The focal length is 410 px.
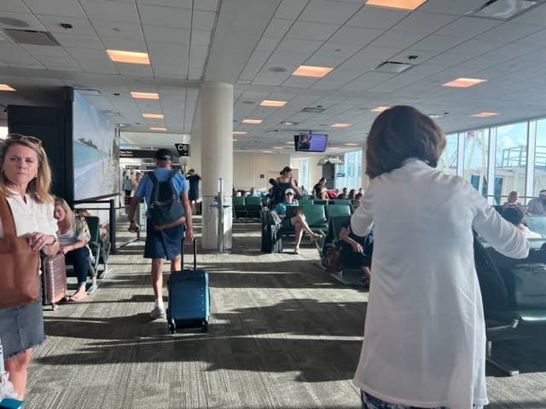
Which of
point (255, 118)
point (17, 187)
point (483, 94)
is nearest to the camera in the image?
point (17, 187)

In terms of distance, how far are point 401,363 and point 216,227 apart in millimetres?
7471

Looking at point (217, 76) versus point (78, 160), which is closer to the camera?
point (217, 76)

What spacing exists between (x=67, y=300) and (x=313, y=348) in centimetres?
289

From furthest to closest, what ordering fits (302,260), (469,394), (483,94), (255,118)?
(255,118) > (483,94) > (302,260) > (469,394)

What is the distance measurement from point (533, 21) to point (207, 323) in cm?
552

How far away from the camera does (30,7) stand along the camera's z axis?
5109mm

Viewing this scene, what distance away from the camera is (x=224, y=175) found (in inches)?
345

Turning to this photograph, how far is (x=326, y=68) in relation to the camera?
7828 mm

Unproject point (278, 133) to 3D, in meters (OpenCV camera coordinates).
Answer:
(0.26, -3.30, 18.78)

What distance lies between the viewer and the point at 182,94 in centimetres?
1006

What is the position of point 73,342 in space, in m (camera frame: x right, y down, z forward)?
(-1.68, 1.17, 3.43)

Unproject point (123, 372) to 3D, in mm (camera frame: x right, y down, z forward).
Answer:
(-1063, 1196, 2883)

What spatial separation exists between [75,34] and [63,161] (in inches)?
154

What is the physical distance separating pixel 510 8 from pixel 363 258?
11.6ft

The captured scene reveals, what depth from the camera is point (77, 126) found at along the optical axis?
9898 mm

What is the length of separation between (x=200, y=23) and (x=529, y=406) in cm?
543

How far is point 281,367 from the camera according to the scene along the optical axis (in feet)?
9.86

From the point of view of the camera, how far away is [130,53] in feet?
23.1

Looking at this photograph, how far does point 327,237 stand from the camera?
19.6ft

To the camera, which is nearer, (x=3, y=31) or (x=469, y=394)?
(x=469, y=394)

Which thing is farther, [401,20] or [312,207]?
[312,207]

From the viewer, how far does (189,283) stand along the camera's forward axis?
3.66m
